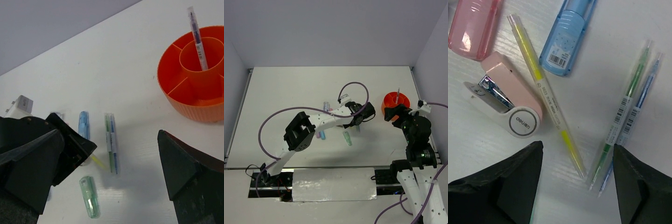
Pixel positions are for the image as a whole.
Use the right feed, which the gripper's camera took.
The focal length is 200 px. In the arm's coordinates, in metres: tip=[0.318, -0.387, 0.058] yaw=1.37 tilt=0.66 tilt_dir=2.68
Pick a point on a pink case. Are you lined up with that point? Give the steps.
Pink case: at (474, 26)
Going straight down, the gripper lands at: (569, 133)
Gap right in the image: about -0.070 m
Gap up in the image: about 0.088 m
Image right, in the arm's axes = (cos(yaw), sin(yaw)) = (cos(1.37), sin(1.37)) = (0.199, 0.980)
Image up, in the arm's axes = (-sin(yaw), cos(yaw)) = (-0.980, 0.199)
Move = gap right * image right + gap up * image up = -0.070 * (0.199, 0.980) + 0.088 * (-0.980, 0.199) = (-0.100, -0.051) m
Goal = tip + move = (0.318, -0.387) + (-0.100, -0.051) = (0.218, -0.438) m
Length of the move = sqrt((-0.100)^2 + (-0.051)^2) = 0.112 m
Lined up (within 0.02 m)? 0.112 >= 0.02, so no
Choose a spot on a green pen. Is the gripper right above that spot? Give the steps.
Green pen: at (623, 116)
Going straight down, the gripper lands at: (569, 133)
Gap right in the image: about 0.052 m
Gap up in the image: about 0.015 m
Image right, in the arm's axes = (cos(yaw), sin(yaw)) = (cos(1.37), sin(1.37)) = (0.199, 0.980)
Image up, in the arm's axes = (-sin(yaw), cos(yaw)) = (-0.980, 0.199)
Move = gap right * image right + gap up * image up = 0.052 * (0.199, 0.980) + 0.015 * (-0.980, 0.199) = (-0.004, 0.054) m
Goal = tip + move = (0.318, -0.387) + (-0.004, 0.054) = (0.314, -0.333) m
Length of the move = sqrt((-0.004)^2 + 0.054^2) = 0.054 m
Lined up (within 0.02 m)? 0.054 >= 0.02, so no
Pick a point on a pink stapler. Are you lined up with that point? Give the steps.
Pink stapler: at (507, 100)
Going straight down, the gripper lands at: (569, 133)
Gap right in the image: about -0.050 m
Gap up in the image: about 0.033 m
Image right, in the arm's axes = (cos(yaw), sin(yaw)) = (cos(1.37), sin(1.37)) = (0.199, 0.980)
Image up, in the arm's axes = (-sin(yaw), cos(yaw)) = (-0.980, 0.199)
Move = gap right * image right + gap up * image up = -0.050 * (0.199, 0.980) + 0.033 * (-0.980, 0.199) = (-0.042, -0.042) m
Goal = tip + move = (0.318, -0.387) + (-0.042, -0.042) = (0.276, -0.429) m
Length of the move = sqrt((-0.042)^2 + (-0.042)^2) = 0.059 m
Lined up (within 0.02 m)? 0.059 >= 0.02, so no
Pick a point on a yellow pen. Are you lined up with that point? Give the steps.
Yellow pen: at (546, 92)
Going straight down, the gripper lands at: (569, 133)
Gap right in the image: about -0.020 m
Gap up in the image: about 0.037 m
Image right, in the arm's axes = (cos(yaw), sin(yaw)) = (cos(1.37), sin(1.37)) = (0.199, 0.980)
Image up, in the arm's axes = (-sin(yaw), cos(yaw)) = (-0.980, 0.199)
Move = gap right * image right + gap up * image up = -0.020 * (0.199, 0.980) + 0.037 * (-0.980, 0.199) = (-0.040, -0.012) m
Goal = tip + move = (0.318, -0.387) + (-0.040, -0.012) = (0.278, -0.399) m
Length of the move = sqrt((-0.040)^2 + (-0.012)^2) = 0.042 m
Lined up (within 0.02 m)? 0.042 >= 0.02, so no
